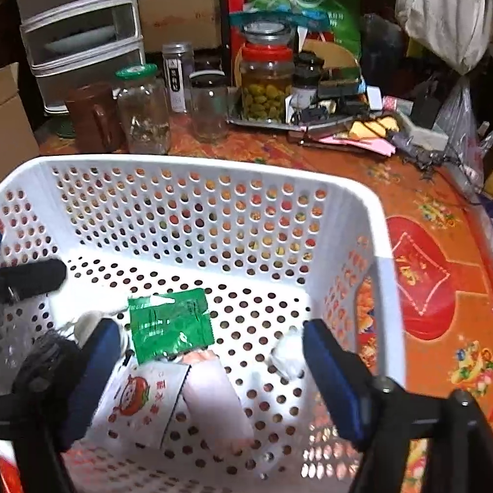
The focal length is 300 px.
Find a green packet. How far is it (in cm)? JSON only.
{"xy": [171, 323], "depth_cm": 23.3}
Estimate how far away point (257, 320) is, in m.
0.246
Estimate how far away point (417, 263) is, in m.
0.283
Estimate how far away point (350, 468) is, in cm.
9.3
